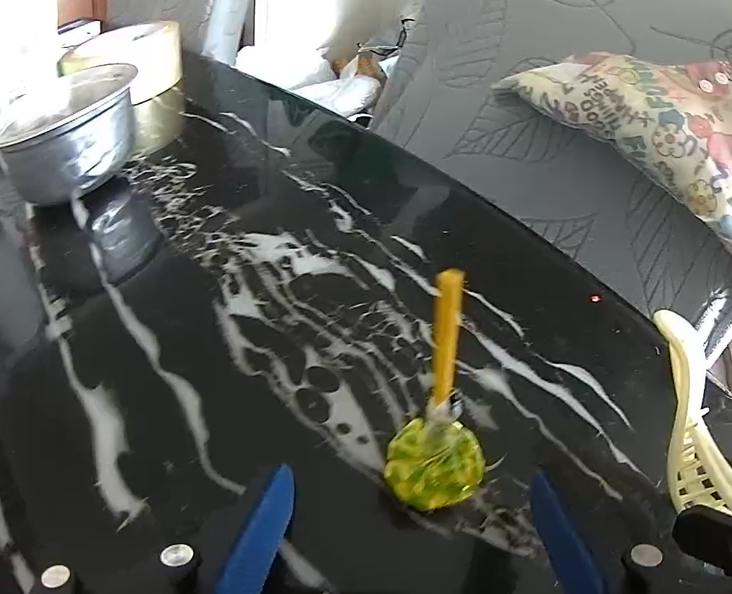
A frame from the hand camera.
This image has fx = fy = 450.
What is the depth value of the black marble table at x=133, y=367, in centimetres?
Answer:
approximately 14.3 cm
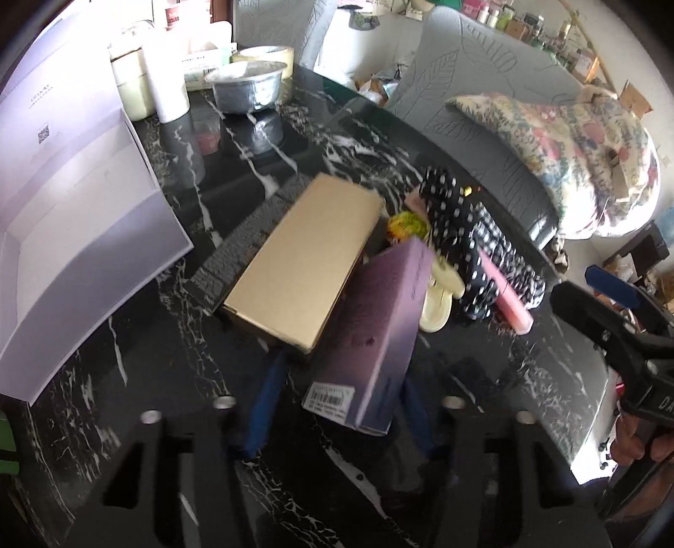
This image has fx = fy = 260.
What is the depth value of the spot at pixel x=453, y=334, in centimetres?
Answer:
approximately 15.5 cm
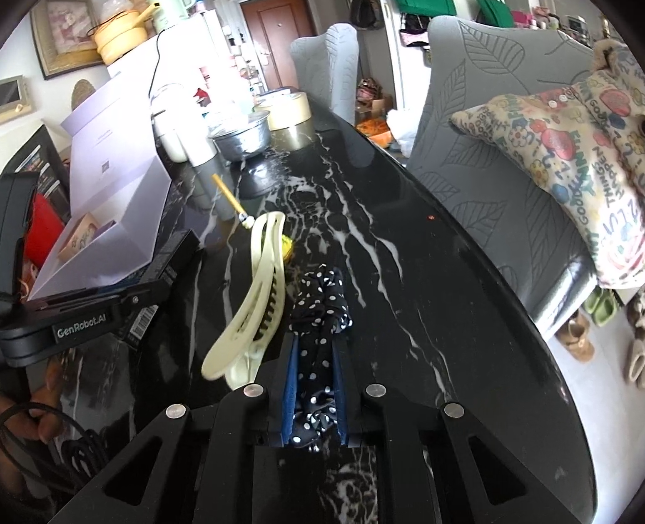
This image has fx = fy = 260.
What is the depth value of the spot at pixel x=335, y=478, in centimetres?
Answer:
approximately 8.7 cm
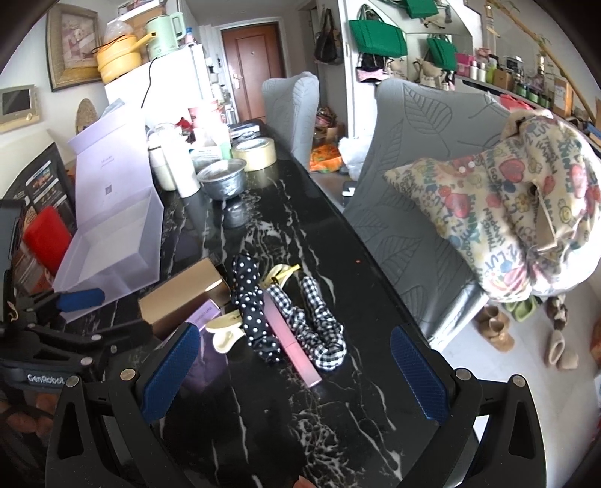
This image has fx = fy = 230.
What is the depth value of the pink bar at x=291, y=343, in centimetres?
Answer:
approximately 18.7 cm
